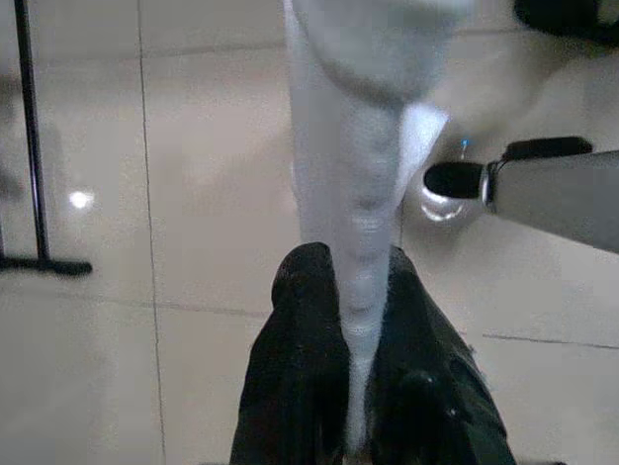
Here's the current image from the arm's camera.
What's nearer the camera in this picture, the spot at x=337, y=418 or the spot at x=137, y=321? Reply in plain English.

Of the spot at x=337, y=418 and the spot at x=137, y=321, the one in front from the camera's view is the spot at x=337, y=418.

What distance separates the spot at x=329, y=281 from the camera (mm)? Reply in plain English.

From where the picture was taken, the spot at x=329, y=281 is about 70 mm away.

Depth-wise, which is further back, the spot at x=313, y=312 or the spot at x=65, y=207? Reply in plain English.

Checking the spot at x=313, y=312 against the spot at x=65, y=207, the farther from the camera turns out to be the spot at x=65, y=207.

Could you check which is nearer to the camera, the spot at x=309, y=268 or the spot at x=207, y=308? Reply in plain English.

When the spot at x=309, y=268 and the spot at x=207, y=308 are compared by distance to the camera, the closer is the spot at x=309, y=268.

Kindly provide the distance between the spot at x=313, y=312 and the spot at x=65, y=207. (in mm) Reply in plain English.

distance from the spot at x=313, y=312 to the spot at x=65, y=207 is roughly 1019 mm

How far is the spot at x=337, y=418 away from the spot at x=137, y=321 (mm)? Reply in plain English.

The Euclidean distance from the spot at x=337, y=418 to the spot at x=137, y=321 measures 956 mm.

